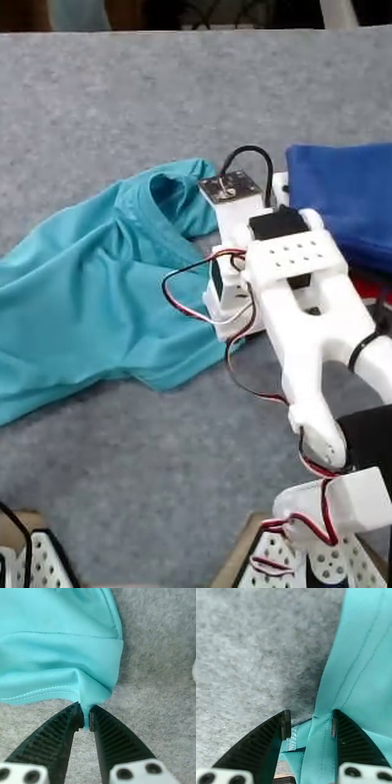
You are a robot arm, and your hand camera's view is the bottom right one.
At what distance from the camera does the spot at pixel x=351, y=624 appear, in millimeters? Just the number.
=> 78
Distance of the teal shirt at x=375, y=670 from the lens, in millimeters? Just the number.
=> 91
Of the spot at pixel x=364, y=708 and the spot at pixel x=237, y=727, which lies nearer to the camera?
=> spot at pixel x=364, y=708
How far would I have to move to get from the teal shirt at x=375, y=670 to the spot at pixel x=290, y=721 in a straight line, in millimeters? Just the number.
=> 57
